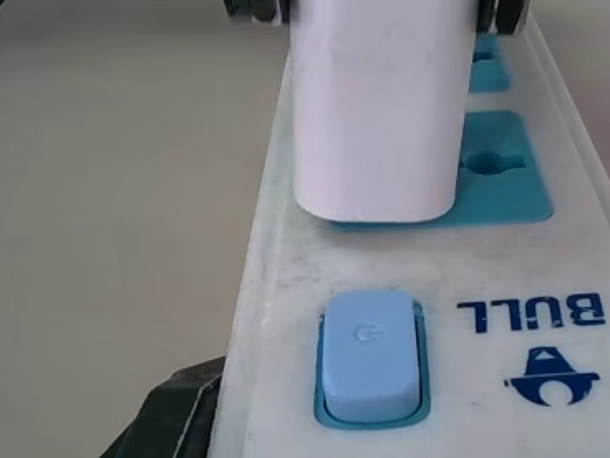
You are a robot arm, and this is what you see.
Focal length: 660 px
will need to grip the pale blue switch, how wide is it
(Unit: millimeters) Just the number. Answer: 11
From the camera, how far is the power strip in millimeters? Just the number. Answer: 66
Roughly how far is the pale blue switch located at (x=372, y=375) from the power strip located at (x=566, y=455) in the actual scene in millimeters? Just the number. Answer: 22
